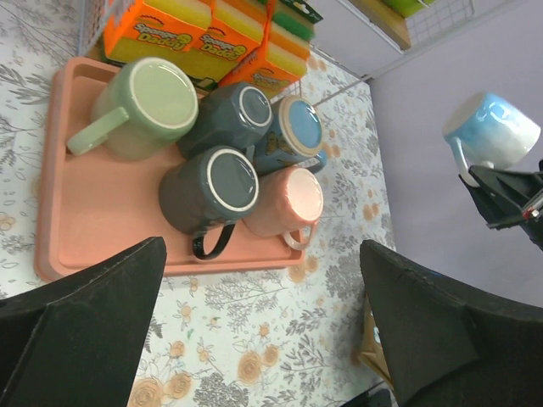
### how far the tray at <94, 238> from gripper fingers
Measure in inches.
9.9

